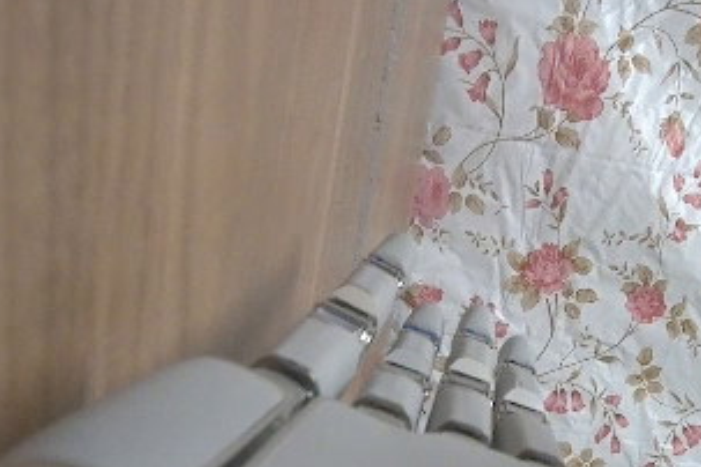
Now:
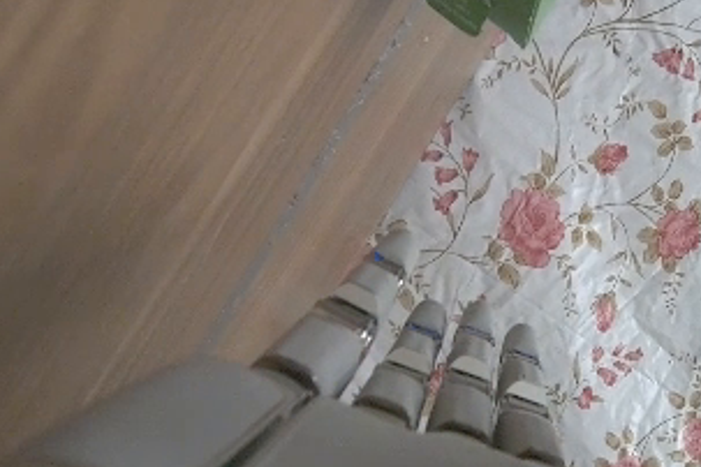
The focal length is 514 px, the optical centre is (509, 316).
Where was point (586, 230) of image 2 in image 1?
[630, 57]
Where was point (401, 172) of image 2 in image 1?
[432, 72]
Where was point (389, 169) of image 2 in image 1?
[425, 71]
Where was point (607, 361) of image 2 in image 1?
[690, 186]
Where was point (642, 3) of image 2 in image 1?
out of view
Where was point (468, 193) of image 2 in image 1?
[499, 68]
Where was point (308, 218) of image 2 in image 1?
[388, 143]
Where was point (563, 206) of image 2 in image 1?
[599, 41]
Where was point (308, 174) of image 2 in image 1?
[383, 90]
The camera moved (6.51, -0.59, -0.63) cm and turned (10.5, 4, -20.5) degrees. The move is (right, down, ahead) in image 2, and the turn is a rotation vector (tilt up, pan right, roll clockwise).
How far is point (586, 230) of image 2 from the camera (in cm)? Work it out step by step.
Match in image 1: (630, 57)
Lens distortion: small, but non-square pixels can throw off triangulation
Depth: about 60.5 cm
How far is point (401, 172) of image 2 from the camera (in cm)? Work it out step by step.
Match in image 1: (432, 72)
Lens distortion: small, but non-square pixels can throw off triangulation
Depth: about 51.6 cm
